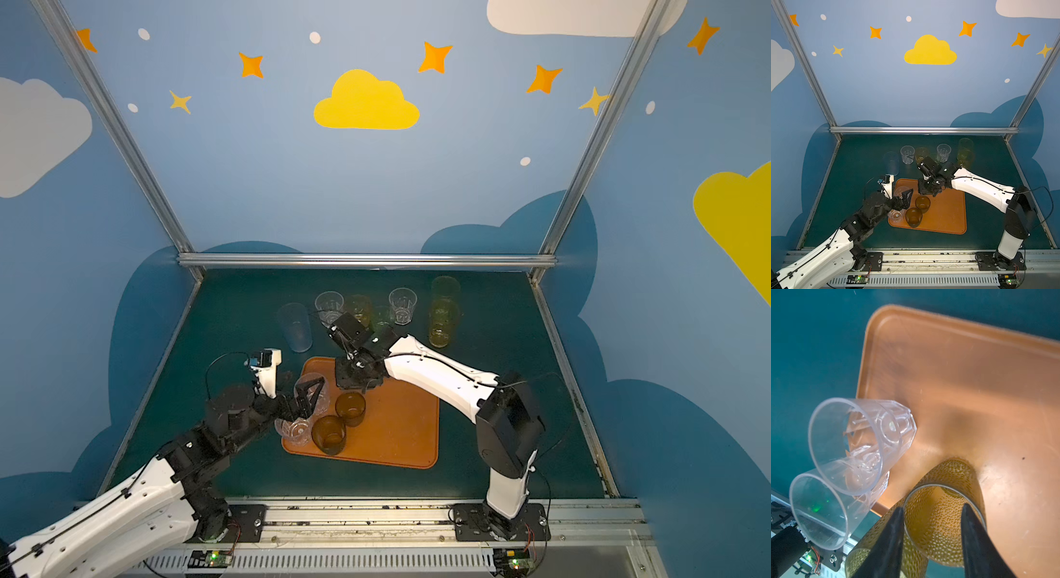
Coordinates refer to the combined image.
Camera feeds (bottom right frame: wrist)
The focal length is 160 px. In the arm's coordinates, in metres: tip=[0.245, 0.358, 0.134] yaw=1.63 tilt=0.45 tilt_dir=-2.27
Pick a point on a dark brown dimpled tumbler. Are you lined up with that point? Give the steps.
Dark brown dimpled tumbler: at (956, 474)
Going straight down, the gripper lands at: (945, 472)
Gap right in the image ≈ 0.007 m
Gap up in the image ≈ -0.007 m
Image right, in the arm's axes = (cos(yaw), sin(yaw)) = (cos(1.63), sin(1.63)) = (-0.059, 0.998)
Image up, in the arm's axes = (-sin(yaw), cos(yaw)) = (-0.998, -0.059)
Move = gap right × image right + gap up × image up = 0.007 × (-0.059, 0.998) + (-0.007) × (-0.998, -0.059) = (0.007, 0.007) m
Target = tip + move = (0.245, 0.358) + (0.007, 0.007) = (0.252, 0.365) m
Distance to move = √(0.007² + 0.007²) = 0.010 m
Lined up (within 0.02 m)? 0.010 < 0.02, so yes
